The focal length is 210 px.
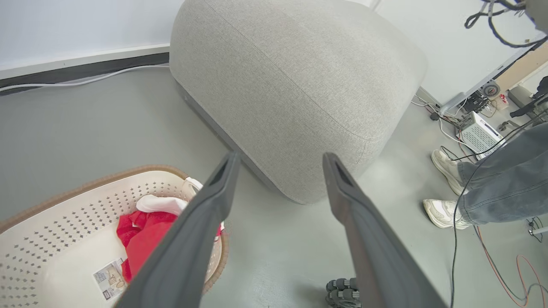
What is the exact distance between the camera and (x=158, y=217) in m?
0.373

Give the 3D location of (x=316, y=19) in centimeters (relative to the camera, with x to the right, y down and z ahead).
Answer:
(10.5, -31.9, 51.6)

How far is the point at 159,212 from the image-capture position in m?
0.383

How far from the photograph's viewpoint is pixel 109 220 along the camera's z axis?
374mm

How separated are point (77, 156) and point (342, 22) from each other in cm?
73.8

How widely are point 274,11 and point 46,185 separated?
0.587 metres

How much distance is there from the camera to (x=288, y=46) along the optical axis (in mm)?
407

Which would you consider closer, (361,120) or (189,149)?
(361,120)

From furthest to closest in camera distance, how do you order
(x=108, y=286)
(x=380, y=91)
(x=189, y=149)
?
(x=189, y=149)
(x=380, y=91)
(x=108, y=286)

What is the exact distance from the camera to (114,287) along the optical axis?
0.360m

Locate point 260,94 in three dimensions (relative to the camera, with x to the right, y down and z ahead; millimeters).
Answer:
(-25, -103, 408)

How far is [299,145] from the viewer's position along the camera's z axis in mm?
400

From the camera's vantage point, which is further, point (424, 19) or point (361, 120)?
point (424, 19)

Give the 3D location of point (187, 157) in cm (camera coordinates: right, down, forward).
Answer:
(-22.3, 2.5, 54.6)

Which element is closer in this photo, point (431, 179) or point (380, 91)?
point (380, 91)

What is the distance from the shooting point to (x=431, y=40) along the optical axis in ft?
4.392

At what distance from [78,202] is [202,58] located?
342mm

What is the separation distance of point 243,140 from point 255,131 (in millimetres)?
53

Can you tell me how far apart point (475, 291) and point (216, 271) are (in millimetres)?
904

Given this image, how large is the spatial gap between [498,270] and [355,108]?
1009mm

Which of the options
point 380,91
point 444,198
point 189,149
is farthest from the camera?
point 444,198

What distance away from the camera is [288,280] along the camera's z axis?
47.8cm

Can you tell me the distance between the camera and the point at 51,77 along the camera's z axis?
1.629 ft
